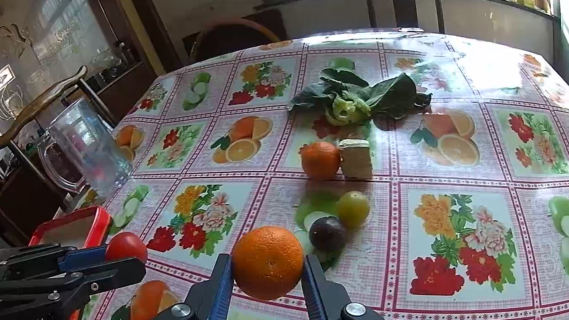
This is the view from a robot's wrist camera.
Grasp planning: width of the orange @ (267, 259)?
approx. 1.3 inches
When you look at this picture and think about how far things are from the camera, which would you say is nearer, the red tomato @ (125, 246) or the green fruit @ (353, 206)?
the red tomato
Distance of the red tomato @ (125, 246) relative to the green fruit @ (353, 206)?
approx. 6.5 inches
